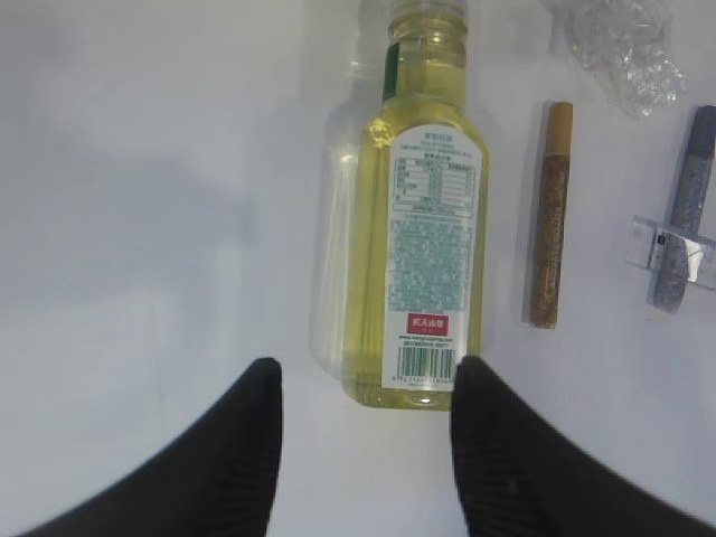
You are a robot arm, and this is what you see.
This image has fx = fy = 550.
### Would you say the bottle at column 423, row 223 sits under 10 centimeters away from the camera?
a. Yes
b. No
b.

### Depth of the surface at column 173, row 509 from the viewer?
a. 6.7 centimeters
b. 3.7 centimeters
a.

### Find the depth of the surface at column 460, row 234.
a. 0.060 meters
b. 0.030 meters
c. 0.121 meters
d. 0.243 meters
d.

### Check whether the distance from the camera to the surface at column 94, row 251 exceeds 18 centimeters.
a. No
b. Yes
b.

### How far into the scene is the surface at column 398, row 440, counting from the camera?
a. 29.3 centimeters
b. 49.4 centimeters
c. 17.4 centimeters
a.

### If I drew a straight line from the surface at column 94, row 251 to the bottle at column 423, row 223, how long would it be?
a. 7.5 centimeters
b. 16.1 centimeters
b.

